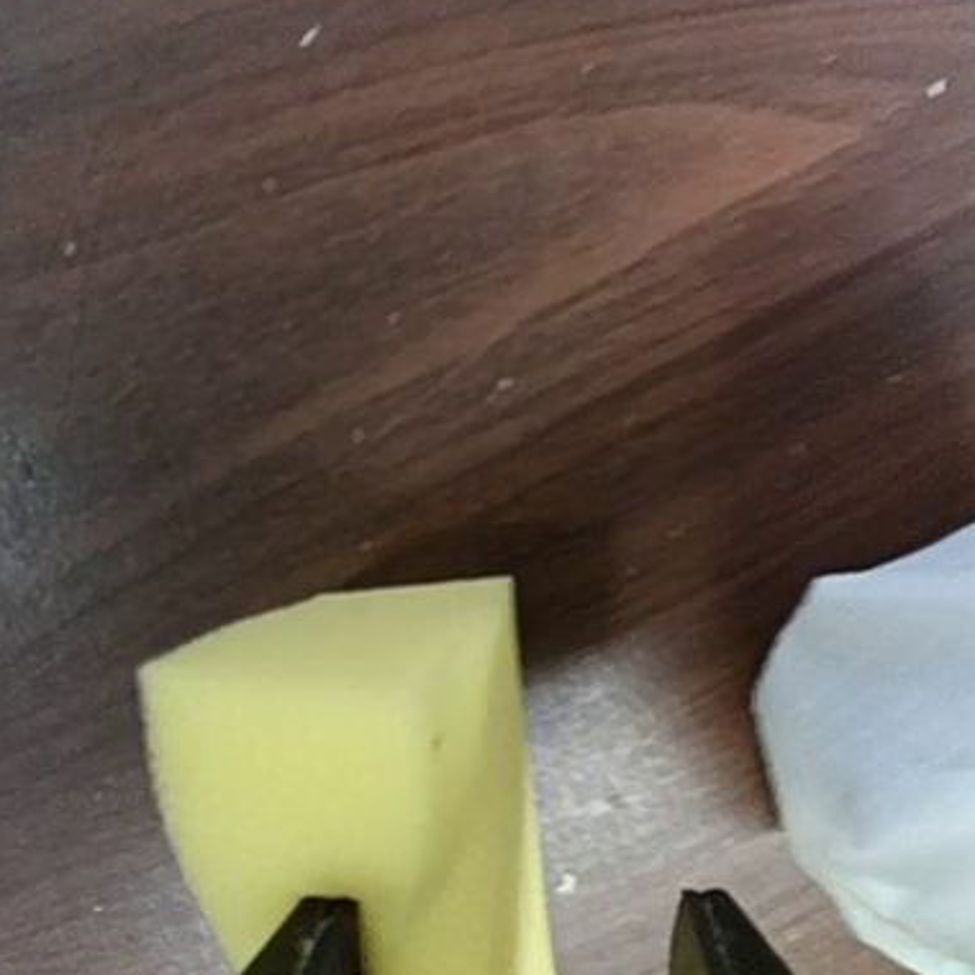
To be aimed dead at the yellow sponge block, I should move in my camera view up.
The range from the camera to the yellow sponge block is 86 mm.
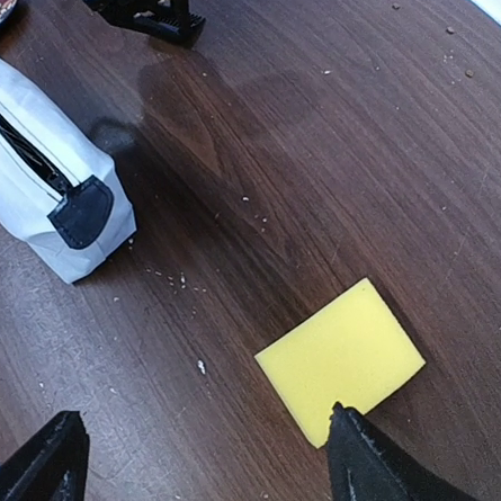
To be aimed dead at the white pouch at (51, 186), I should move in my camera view up.
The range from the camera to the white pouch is 186 mm.
